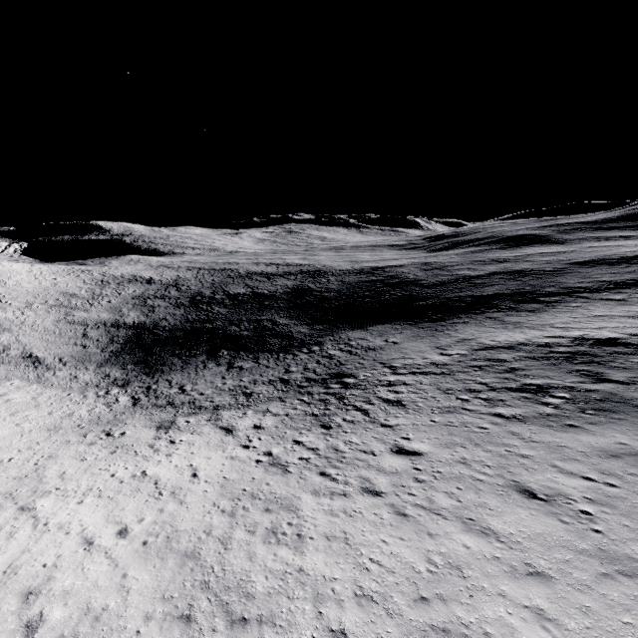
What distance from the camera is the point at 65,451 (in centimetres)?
2078

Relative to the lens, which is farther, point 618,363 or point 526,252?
point 526,252

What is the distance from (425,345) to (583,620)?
2559 cm

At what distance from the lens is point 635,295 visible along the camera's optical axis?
31672 mm

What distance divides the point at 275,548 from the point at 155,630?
330cm

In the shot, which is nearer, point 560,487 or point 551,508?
point 551,508

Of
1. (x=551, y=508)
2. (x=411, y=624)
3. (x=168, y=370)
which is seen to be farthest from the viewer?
(x=168, y=370)

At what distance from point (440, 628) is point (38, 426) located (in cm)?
3239

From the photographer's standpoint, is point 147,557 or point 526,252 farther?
point 526,252

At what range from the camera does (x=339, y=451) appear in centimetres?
1526

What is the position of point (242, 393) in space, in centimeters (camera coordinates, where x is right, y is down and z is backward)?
(-690, 672, -2886)

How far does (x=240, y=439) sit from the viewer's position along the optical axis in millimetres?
19047

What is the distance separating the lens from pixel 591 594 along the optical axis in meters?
6.82

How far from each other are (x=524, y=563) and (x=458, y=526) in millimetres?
1801

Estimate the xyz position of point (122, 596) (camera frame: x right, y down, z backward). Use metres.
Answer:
(-5.08, 7.16, -8.23)

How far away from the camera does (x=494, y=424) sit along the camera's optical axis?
15094mm

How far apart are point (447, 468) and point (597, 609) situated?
19.2 ft

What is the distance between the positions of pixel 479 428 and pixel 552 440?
2.80 metres

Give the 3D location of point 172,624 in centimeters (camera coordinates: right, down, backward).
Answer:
(-335, 701, -732)

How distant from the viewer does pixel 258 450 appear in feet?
55.8

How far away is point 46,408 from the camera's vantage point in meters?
30.6

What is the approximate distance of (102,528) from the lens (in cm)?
1144

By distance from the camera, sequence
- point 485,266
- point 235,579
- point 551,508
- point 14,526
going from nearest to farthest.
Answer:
1. point 235,579
2. point 551,508
3. point 14,526
4. point 485,266
